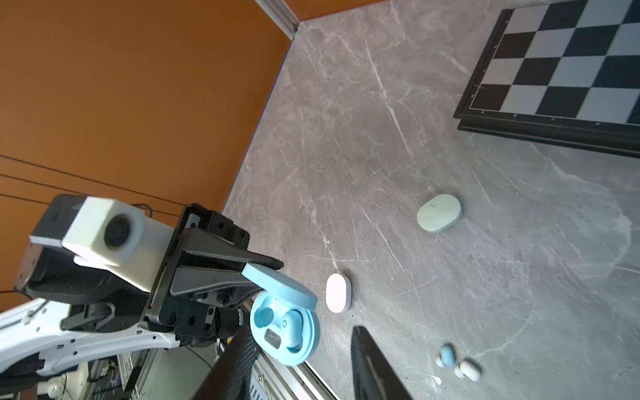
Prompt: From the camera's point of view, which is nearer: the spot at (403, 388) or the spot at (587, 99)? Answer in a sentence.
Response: Measured from the camera, the closer of the spot at (403, 388) and the spot at (587, 99) is the spot at (403, 388).

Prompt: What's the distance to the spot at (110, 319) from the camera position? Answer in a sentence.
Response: The z-distance from the camera to the spot at (110, 319) is 24.9 cm.

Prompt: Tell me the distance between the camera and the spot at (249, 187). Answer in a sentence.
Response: From where the picture was taken, the spot at (249, 187) is about 69.0 cm away.

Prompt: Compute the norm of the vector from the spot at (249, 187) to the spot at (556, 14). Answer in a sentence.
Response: Going straight from the spot at (249, 187) to the spot at (556, 14) covers 64.0 cm.

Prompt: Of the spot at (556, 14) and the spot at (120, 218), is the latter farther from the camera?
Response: no

